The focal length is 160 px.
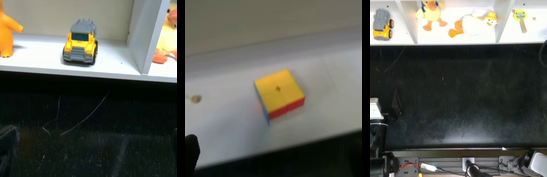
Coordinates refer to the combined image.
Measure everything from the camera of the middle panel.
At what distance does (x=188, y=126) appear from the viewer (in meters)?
0.236

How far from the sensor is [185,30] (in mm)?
267

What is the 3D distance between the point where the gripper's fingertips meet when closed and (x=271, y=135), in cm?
12.9

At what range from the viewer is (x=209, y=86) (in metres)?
0.274

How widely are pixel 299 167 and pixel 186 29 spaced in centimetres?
30.2

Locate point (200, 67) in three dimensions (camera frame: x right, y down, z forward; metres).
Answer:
(-0.134, -0.038, 0.298)

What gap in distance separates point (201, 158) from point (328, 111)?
7.43 inches

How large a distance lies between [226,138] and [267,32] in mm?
207

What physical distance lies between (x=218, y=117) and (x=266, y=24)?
0.606 ft

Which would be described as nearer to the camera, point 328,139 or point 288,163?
point 328,139

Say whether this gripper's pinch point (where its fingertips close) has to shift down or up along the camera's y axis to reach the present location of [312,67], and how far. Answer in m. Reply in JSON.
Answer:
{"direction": "up", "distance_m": 0.069}

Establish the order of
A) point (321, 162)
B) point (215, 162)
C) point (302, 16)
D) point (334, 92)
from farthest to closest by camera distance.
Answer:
point (302, 16), point (321, 162), point (334, 92), point (215, 162)

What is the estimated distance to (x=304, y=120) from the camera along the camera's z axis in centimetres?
23.4

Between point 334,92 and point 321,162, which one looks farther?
point 321,162

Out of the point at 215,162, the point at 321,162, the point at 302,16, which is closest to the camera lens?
the point at 215,162

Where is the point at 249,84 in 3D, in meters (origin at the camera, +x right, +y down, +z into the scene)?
(-0.040, -0.007, 0.274)

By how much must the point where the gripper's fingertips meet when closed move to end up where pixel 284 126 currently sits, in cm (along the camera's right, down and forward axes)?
(1.4, 2.3, 13.1)

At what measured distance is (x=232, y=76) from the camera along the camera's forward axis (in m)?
0.284

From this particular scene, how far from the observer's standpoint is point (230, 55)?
0.313 metres

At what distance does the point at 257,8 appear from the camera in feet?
0.881

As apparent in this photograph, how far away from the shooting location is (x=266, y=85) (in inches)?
8.32

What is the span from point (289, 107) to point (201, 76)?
175 mm

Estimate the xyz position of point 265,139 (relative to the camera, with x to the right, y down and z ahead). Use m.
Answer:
(-0.011, 0.070, 0.220)

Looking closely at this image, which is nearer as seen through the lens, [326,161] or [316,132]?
[316,132]

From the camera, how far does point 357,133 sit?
235 millimetres

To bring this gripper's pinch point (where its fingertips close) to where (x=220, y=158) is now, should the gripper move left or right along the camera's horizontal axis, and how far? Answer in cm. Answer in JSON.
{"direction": "left", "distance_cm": 7.1}

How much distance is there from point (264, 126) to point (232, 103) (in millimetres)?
65
